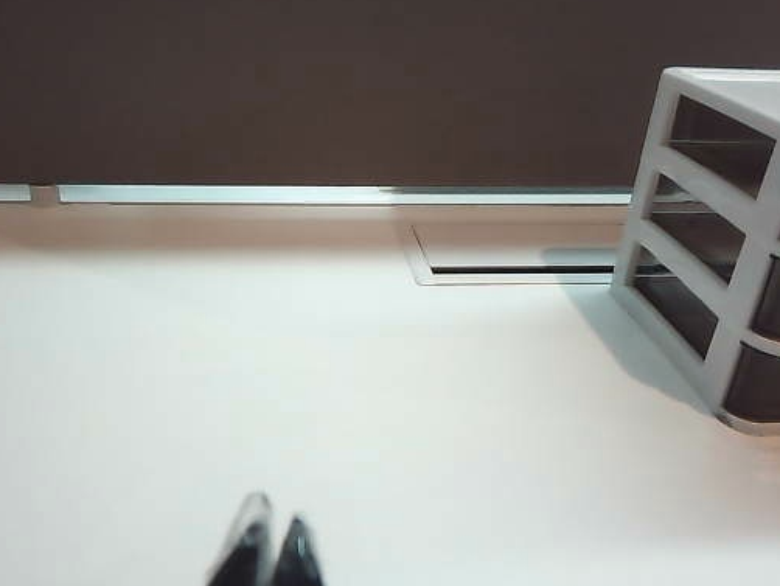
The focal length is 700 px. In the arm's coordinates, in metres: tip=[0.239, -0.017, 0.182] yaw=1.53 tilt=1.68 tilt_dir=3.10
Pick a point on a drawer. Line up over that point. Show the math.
Drawer: pixel (735, 243)
Spot straight below the gripper: below the picture
Gap right in the picture ≈ 0.221 m
Gap up in the picture ≈ 0.289 m
Picture right, in the arm's axes = (cos(yaw), sin(yaw)) = (cos(1.53), sin(1.53)) = (0.041, 0.999)
Picture up, in the arm's axes = (-sin(yaw), cos(yaw)) = (-0.999, 0.041)
Move = gap right * picture right + gap up * picture up = 0.221 * (0.041, 0.999) + 0.289 * (-0.999, 0.041) = (-0.280, 0.233) m
Goal = tip + move = (0.239, -0.017) + (-0.280, 0.233) = (-0.041, 0.216) m
Distance to move = sqrt((-0.280)^2 + 0.233^2) = 0.364 m
Lined up to begin with (within 0.02 m)? 0.364 >= 0.02, so no
